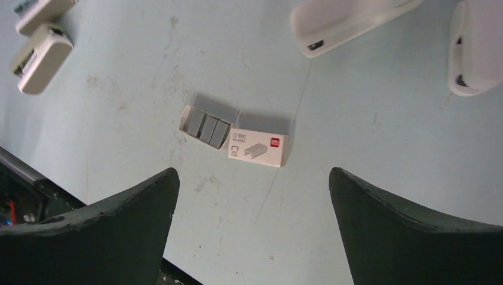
Q: How wide does the hand have to open to take the small white staple box?
Options: 51 mm | 29 mm | 90 mm
A: 29 mm
Q: What would the small white staple box measure tip to tip?
Options: 81 mm | 56 mm
A: 56 mm
